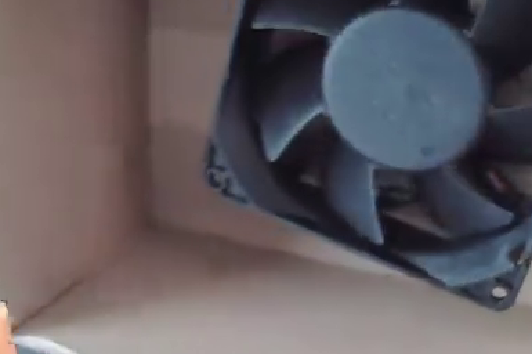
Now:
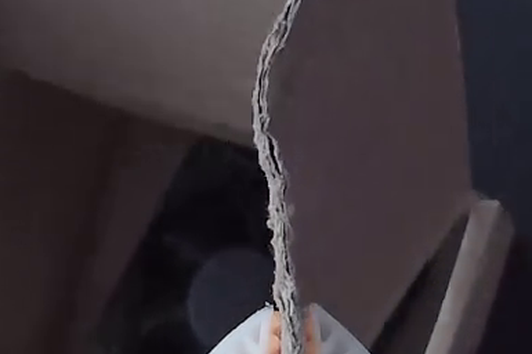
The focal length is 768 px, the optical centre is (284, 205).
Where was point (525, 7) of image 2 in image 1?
out of view
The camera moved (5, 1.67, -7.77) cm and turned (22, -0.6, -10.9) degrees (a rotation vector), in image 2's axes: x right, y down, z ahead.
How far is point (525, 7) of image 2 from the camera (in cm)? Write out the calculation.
Match in image 1: out of view, so can't triangulate
Depth by eye ~ 27.3 cm
